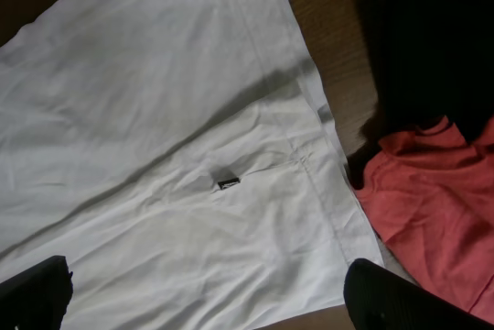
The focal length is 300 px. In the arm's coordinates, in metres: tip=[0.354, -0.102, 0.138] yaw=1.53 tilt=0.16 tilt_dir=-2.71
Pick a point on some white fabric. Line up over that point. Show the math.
White fabric: at (62, 127)
Where the gripper would land: (222, 157)
Error right in the picture ≈ -0.128 m
Error up in the picture ≈ 0.021 m
Picture right, in the arm's axes = (cos(yaw), sin(yaw)) = (cos(1.53), sin(1.53)) = (0.041, 0.999)
Picture up, in the arm's axes = (-sin(yaw), cos(yaw)) = (-0.999, 0.041)
Move = error right * picture right + error up * picture up = -0.128 * (0.041, 0.999) + 0.021 * (-0.999, 0.041) = (-0.026, -0.127) m
Goal = tip + move = (0.354, -0.102) + (-0.026, -0.127) = (0.328, -0.229) m
Length of the move = sqrt((-0.026)^2 + (-0.127)^2) = 0.130 m
Lined up to begin with (within 0.02 m)? 0.130 >= 0.02, so no
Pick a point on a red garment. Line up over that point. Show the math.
Red garment: at (431, 193)
Where the gripper would land: (222, 157)
Error right in the picture ≈ 0.153 m
Error up in the picture ≈ -0.020 m
Picture right, in the arm's axes = (cos(yaw), sin(yaw)) = (cos(1.53), sin(1.53)) = (0.041, 0.999)
Picture up, in the arm's axes = (-sin(yaw), cos(yaw)) = (-0.999, 0.041)
Move = error right * picture right + error up * picture up = 0.153 * (0.041, 0.999) + (-0.020) * (-0.999, 0.041) = (0.026, 0.152) m
Goal = tip + move = (0.354, -0.102) + (0.026, 0.152) = (0.380, 0.050) m
Length of the move = sqrt(0.026^2 + 0.152^2) = 0.154 m
Lined up to begin with (within 0.02 m)? 0.154 >= 0.02, so no
